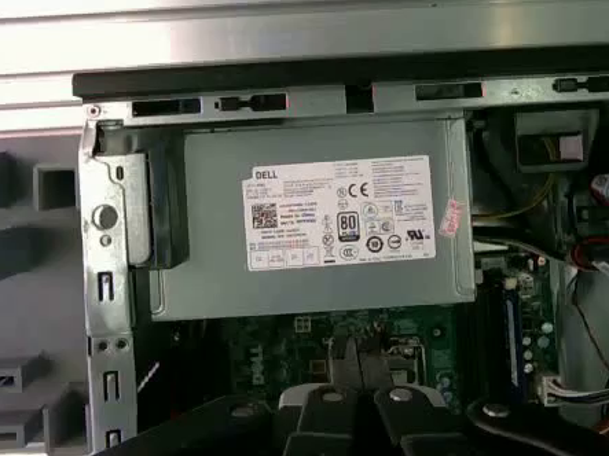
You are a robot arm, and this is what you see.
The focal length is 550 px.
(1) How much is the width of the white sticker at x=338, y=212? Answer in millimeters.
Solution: Probably around 42 millimeters.
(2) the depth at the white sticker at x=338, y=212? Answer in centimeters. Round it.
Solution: That's 22 centimeters.
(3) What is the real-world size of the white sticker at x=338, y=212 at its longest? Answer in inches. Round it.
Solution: Around 3 inches long.
